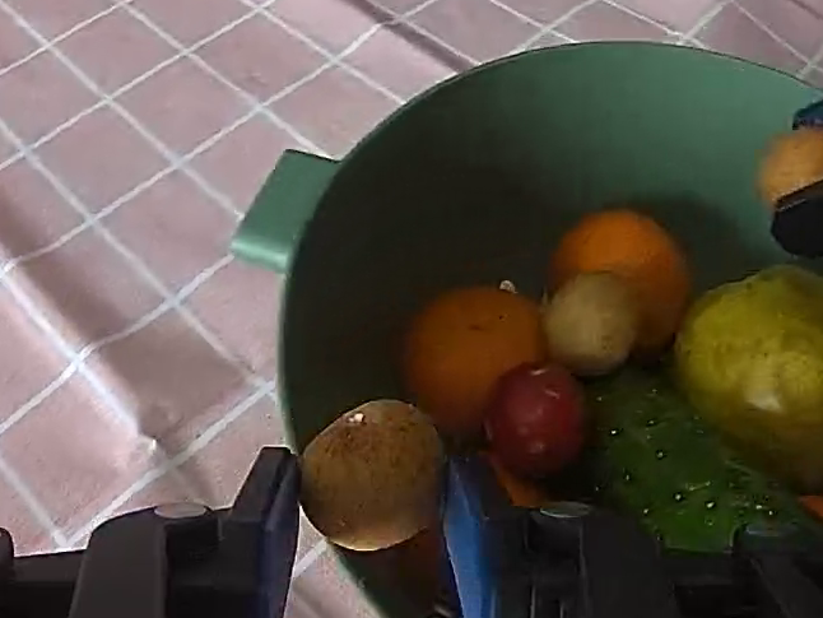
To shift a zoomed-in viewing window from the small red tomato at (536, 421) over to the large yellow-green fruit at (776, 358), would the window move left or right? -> Right
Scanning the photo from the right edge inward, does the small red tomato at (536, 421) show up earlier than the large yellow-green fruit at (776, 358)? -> No
